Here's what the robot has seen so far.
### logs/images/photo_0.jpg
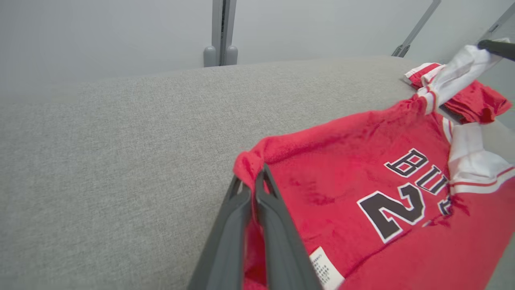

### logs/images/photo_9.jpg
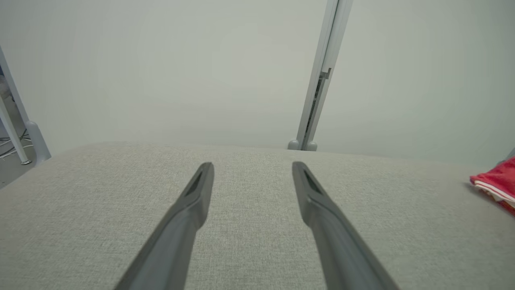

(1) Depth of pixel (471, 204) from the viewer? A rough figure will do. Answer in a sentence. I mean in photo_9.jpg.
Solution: The depth is 12 in.
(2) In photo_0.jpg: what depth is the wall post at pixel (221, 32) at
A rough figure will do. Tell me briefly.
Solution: Roughly 23 in.
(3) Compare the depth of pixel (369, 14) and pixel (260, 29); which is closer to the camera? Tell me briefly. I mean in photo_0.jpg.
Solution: Looks like pixel (260, 29).
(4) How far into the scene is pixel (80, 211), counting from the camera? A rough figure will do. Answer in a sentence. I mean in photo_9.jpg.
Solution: I'd say 8 in.
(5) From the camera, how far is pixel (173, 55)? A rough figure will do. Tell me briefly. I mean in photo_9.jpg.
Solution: Roughly 24 in.
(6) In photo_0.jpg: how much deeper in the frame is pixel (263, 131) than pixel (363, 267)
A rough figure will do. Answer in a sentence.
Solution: That's about 3 in.
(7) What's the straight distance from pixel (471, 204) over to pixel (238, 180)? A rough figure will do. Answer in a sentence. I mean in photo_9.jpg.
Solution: They're about 15 in apart.
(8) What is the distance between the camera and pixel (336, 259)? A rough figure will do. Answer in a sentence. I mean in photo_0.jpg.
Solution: It's about 6 in away.
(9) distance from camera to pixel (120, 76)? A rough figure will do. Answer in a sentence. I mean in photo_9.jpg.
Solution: It's roughly 24 in from the lens.
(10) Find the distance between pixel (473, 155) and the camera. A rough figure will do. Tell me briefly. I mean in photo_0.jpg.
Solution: Roughly 9 in.
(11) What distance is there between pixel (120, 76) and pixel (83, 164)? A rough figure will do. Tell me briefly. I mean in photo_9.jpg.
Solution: Around 18 in, point to point.
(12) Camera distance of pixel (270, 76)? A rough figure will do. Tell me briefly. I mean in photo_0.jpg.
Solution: Approximately 13 in.
